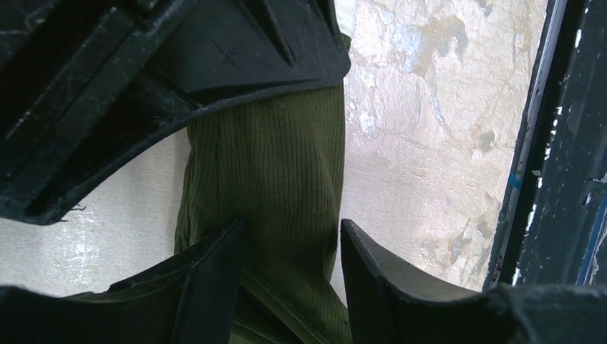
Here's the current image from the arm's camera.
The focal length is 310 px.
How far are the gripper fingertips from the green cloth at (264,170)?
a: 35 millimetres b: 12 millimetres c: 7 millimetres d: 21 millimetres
a
